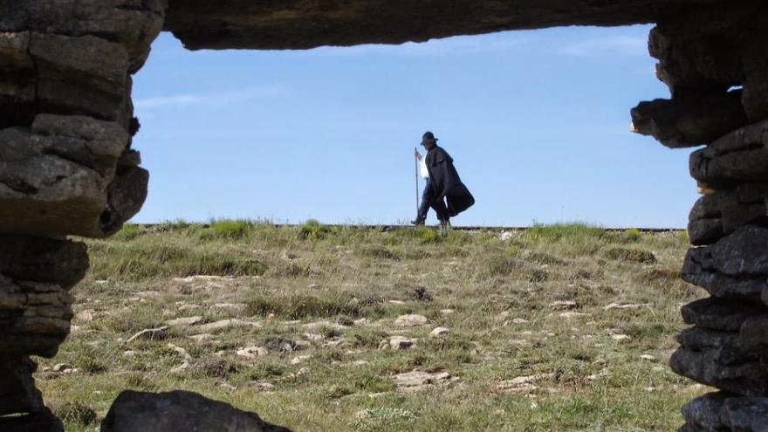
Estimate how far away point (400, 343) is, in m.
11.59
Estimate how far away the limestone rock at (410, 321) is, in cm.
1275.0
